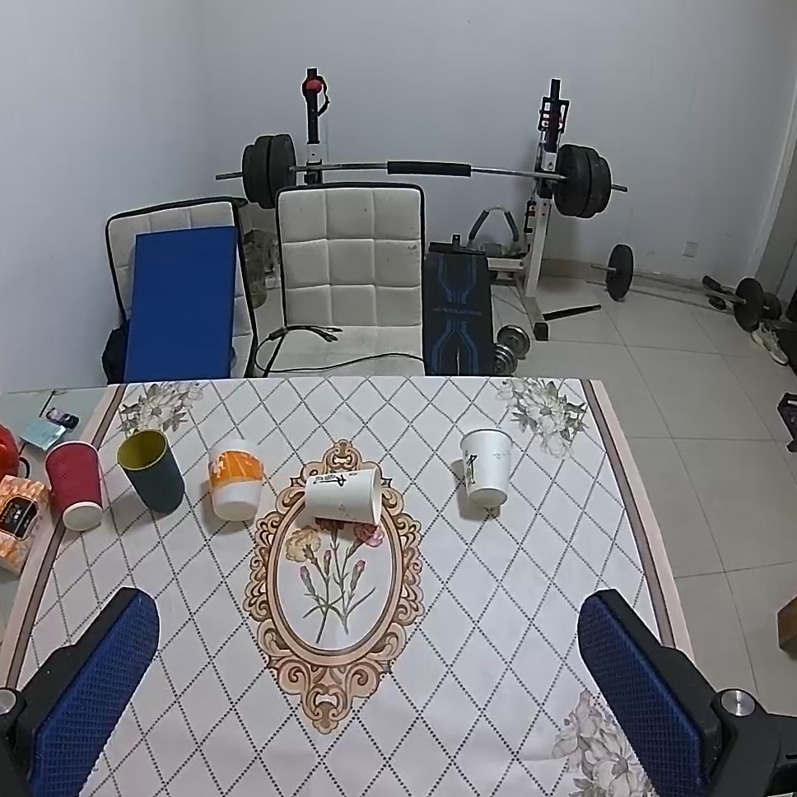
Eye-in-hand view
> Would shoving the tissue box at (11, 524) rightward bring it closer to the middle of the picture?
yes
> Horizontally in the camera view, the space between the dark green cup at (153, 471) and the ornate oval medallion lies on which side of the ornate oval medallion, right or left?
left
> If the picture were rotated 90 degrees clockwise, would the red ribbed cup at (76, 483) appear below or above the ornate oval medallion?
above
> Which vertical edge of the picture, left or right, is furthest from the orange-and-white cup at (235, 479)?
right
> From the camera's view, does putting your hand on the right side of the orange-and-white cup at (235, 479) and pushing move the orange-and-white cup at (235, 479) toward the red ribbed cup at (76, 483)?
yes
